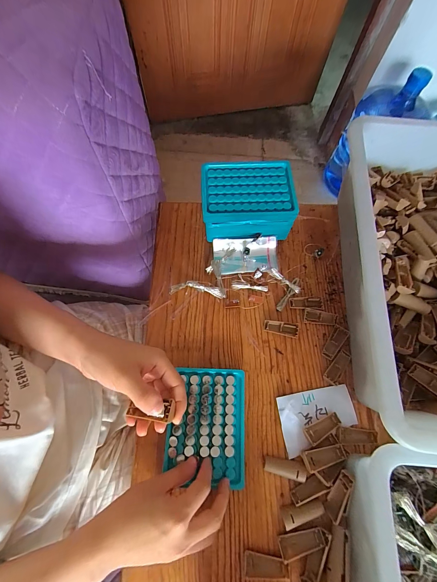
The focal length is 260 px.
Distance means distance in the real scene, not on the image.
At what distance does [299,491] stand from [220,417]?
0.124m

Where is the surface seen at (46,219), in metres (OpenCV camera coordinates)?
(-0.213, -0.089, 0.320)

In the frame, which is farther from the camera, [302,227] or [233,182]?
[302,227]

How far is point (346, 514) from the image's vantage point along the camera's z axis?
0.952 feet

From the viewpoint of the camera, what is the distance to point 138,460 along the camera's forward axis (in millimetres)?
321

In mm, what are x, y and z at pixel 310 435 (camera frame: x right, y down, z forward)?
(117, 184, 329)

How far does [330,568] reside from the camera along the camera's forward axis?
0.272 meters

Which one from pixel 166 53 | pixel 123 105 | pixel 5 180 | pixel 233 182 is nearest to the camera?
pixel 5 180

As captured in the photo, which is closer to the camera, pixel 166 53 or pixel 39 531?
pixel 39 531

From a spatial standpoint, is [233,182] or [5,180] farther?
[233,182]

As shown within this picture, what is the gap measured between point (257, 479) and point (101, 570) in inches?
6.92

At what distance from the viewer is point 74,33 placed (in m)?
0.227

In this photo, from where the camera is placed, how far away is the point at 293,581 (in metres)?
0.279

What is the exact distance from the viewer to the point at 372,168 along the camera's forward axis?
15.77 inches

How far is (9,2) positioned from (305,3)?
104.1cm

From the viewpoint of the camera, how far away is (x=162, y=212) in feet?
1.460

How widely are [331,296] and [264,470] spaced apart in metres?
0.257

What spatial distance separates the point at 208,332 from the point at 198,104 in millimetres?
1205

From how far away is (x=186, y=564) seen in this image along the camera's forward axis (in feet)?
0.942

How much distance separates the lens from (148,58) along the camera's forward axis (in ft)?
3.109

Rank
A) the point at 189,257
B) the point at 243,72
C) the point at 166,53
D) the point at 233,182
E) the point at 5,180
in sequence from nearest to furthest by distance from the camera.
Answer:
the point at 5,180
the point at 233,182
the point at 189,257
the point at 166,53
the point at 243,72

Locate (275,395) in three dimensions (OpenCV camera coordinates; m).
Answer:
(0.077, 0.142, 0.349)

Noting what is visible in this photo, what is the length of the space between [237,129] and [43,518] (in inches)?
54.90
